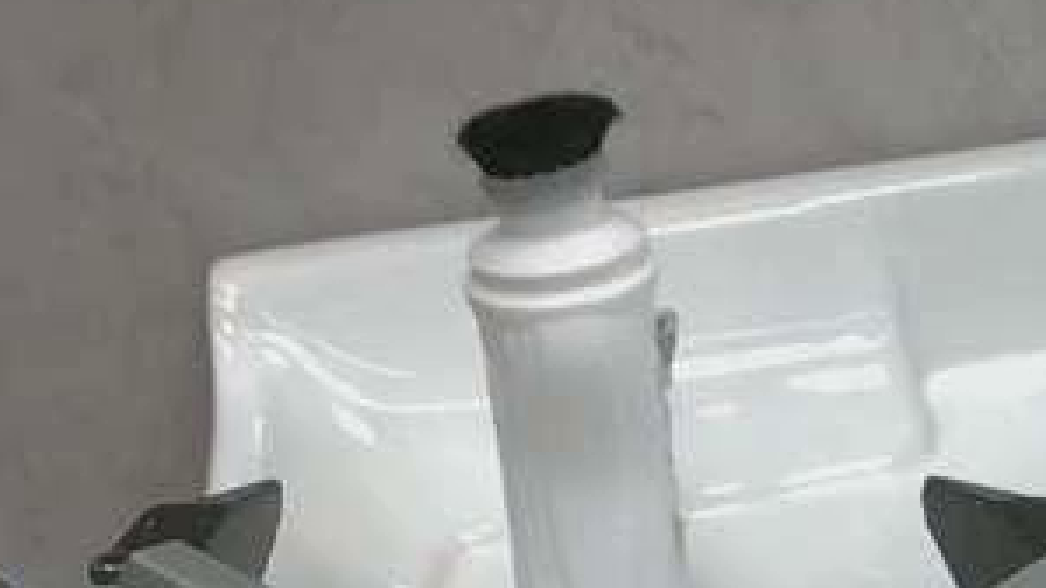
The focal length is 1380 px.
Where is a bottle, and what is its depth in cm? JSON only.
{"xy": [582, 386], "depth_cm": 27.1}
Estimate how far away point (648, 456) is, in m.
0.282
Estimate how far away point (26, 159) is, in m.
0.423
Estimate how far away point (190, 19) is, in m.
0.418
